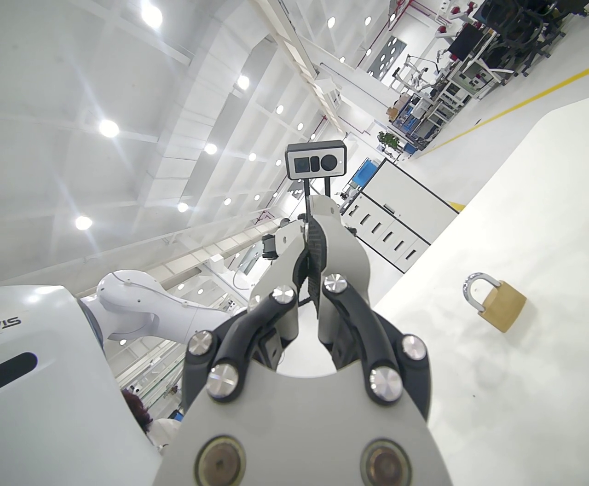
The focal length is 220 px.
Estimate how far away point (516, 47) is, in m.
2.67
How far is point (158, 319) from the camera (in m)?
0.47
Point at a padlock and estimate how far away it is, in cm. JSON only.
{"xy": [500, 302], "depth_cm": 21.7}
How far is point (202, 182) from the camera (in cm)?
419.5
